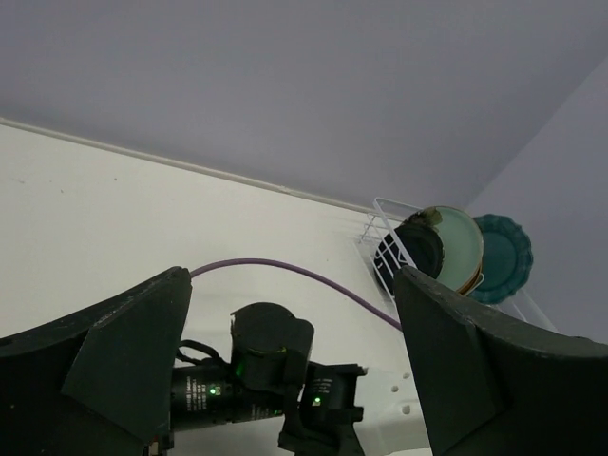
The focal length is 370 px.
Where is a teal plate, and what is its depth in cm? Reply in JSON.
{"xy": [507, 261], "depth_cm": 77.6}
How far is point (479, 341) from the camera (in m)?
0.080
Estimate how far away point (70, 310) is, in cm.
43.2
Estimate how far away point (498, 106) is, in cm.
85.8
